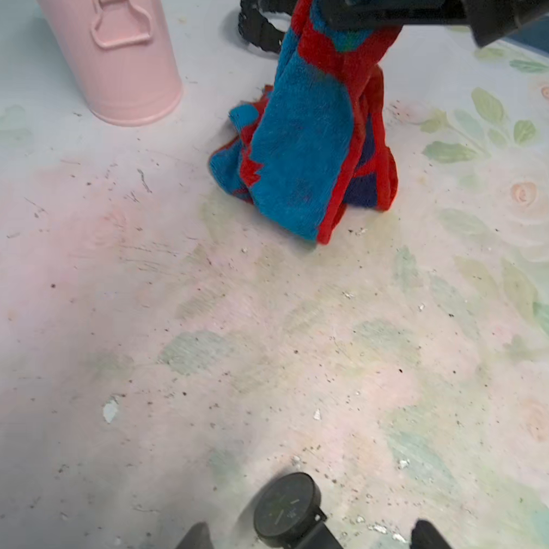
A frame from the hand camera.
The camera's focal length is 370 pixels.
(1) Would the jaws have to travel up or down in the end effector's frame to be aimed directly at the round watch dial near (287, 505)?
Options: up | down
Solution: down
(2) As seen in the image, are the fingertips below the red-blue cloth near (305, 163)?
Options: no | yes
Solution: yes
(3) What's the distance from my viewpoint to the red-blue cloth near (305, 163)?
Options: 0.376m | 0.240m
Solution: 0.240m
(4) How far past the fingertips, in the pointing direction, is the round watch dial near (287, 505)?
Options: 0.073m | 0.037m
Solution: 0.073m
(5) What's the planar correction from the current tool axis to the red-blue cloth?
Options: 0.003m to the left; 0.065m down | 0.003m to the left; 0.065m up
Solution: 0.003m to the left; 0.065m up
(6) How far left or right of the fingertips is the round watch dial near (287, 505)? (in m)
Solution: 0.013m to the left
